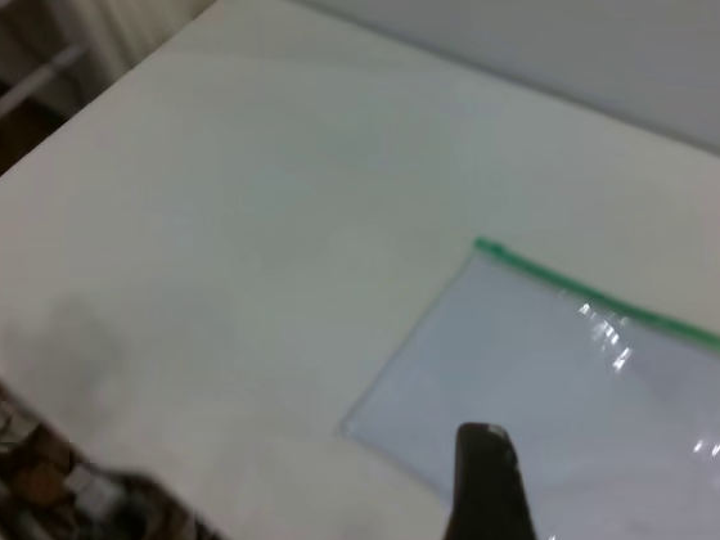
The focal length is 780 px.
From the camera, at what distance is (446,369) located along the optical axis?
2.195 ft

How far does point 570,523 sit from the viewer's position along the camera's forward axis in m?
0.577

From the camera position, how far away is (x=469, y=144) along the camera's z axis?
2.681ft

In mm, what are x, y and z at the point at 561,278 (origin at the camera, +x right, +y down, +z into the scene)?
(178, 7, 697)

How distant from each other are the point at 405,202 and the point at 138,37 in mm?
585

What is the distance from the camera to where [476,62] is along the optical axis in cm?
88.3

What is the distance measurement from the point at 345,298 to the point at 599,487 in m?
0.275

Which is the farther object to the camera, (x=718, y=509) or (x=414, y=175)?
(x=414, y=175)

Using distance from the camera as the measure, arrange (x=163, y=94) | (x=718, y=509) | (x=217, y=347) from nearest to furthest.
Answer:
(x=718, y=509), (x=217, y=347), (x=163, y=94)

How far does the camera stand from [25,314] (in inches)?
31.38

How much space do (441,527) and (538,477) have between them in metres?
0.082

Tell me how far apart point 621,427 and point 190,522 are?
35.7cm

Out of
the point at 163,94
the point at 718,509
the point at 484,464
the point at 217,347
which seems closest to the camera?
the point at 484,464

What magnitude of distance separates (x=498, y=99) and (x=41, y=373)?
54.4 cm

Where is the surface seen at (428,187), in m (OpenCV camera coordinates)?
(0.070, -0.084, 0.794)

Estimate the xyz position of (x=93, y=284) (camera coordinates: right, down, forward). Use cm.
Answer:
(-27.3, 1.5, 80.2)

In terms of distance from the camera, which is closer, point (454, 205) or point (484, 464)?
point (484, 464)

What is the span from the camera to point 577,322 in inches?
26.37

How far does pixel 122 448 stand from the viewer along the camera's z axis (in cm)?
68.4

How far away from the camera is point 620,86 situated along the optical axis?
30.50 inches

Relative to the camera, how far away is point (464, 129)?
2.731 ft

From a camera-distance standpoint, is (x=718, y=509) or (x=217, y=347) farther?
(x=217, y=347)

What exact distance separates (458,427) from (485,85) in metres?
0.407
